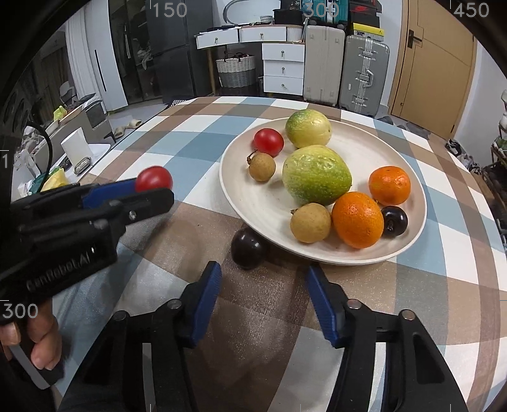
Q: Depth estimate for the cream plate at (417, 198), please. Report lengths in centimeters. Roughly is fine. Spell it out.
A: Fourteen centimetres.
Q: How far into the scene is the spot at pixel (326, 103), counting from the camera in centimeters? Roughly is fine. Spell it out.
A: One hundred thirty-four centimetres.
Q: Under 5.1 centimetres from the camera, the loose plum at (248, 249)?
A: No.
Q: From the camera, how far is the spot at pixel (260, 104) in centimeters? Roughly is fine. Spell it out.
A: Thirty-two centimetres.
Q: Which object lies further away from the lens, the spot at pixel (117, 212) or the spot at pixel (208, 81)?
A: The spot at pixel (208, 81).
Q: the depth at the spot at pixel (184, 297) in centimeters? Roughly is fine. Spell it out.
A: Eight centimetres.
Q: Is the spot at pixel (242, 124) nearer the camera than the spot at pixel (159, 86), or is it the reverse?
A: The spot at pixel (242, 124).
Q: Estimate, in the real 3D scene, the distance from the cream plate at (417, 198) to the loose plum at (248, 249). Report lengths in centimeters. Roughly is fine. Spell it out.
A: Sixteen centimetres.
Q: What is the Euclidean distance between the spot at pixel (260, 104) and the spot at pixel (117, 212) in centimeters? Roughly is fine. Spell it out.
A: Thirty-three centimetres.
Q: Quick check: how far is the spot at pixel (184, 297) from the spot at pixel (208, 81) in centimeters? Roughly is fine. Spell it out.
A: Two hundred seventeen centimetres.
